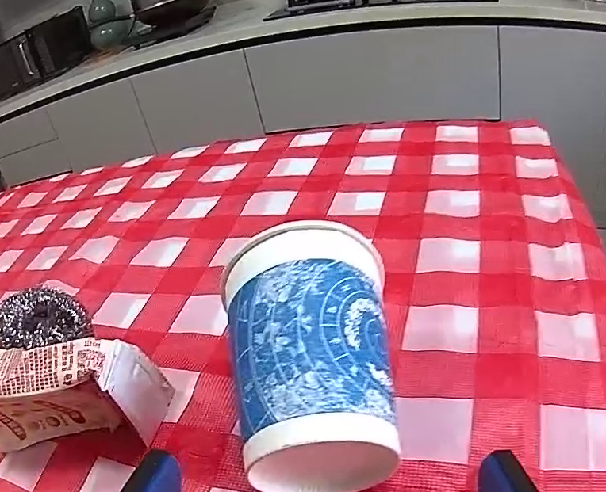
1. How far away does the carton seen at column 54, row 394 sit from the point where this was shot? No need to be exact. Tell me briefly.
Close to 18 cm.
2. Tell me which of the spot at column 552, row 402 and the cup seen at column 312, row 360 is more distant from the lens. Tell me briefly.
The spot at column 552, row 402 is the more distant one.
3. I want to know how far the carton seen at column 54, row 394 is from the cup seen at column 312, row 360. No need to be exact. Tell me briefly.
~11 cm
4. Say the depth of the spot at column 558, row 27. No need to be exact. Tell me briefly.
Maybe 122 cm.
